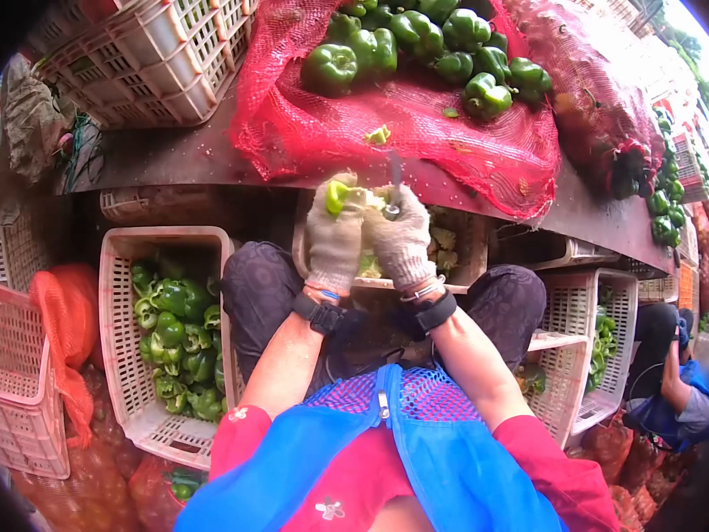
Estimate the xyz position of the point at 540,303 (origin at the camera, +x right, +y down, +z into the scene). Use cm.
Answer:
(26.8, 5.3, 32.6)

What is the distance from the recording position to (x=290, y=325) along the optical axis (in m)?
0.300

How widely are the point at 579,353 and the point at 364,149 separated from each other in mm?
738

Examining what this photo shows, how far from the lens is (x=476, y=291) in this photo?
428 mm

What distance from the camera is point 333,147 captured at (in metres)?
0.341

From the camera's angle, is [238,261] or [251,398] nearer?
[251,398]

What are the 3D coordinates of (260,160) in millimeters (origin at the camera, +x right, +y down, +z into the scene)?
(-138, -153, 361)

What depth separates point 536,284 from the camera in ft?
1.095

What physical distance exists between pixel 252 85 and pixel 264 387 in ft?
1.203

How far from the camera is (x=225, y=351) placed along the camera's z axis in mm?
420

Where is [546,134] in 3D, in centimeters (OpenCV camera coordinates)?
(38.1, -27.0, 39.9)

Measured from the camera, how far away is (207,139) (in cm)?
37.5

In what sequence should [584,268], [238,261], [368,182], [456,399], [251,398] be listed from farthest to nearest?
[584,268], [368,182], [238,261], [251,398], [456,399]

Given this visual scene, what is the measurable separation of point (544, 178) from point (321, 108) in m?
0.394

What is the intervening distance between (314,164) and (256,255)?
16.6 cm

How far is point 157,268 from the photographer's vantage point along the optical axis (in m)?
0.520

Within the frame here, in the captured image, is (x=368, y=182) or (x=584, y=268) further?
(x=584, y=268)

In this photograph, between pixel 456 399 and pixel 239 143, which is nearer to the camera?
pixel 456 399

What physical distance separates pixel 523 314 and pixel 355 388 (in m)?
0.254

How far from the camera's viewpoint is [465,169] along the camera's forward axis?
40.7 centimetres

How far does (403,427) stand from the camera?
0.664 ft

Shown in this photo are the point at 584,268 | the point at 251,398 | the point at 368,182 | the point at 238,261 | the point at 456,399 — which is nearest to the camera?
the point at 456,399

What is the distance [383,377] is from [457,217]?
0.418 m
